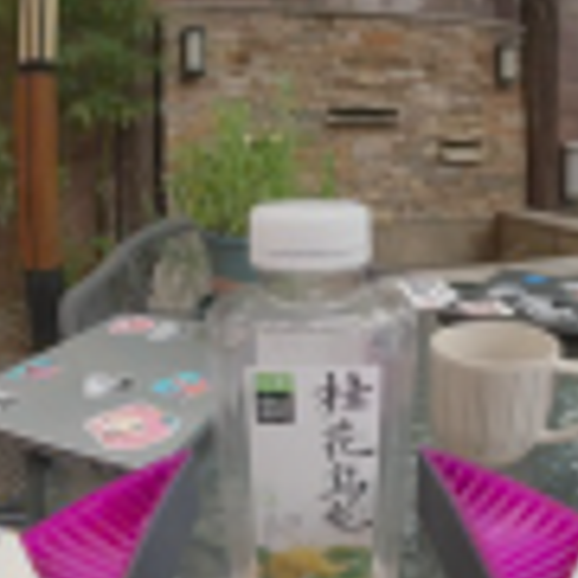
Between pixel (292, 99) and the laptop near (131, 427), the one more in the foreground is the laptop near (131, 427).
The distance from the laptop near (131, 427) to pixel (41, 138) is 2.2 m.
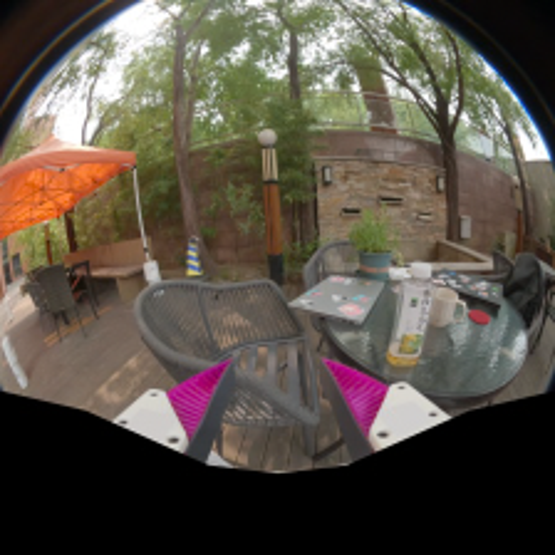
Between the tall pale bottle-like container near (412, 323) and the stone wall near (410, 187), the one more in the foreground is the tall pale bottle-like container.
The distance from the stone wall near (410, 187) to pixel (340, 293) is 3.4 m.
